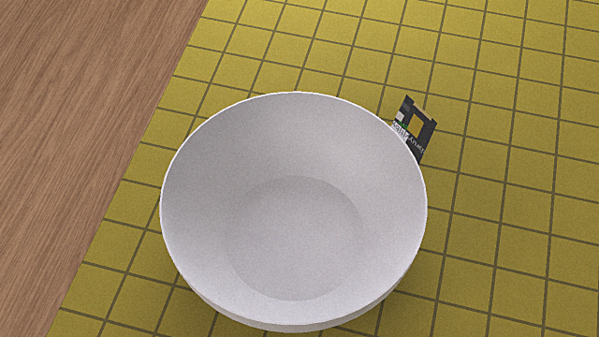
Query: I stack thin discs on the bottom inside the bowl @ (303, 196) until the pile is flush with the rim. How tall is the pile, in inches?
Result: 3.1
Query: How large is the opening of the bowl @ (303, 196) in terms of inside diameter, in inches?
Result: 9.5
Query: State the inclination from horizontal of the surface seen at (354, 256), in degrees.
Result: 0
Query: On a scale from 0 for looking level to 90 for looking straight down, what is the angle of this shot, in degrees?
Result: 58
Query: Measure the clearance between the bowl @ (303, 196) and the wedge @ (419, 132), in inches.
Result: 1.3
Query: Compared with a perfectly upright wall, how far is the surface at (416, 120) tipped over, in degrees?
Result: 54
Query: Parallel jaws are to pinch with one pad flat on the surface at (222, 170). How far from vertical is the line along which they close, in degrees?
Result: 44
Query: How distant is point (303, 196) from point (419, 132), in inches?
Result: 6.0
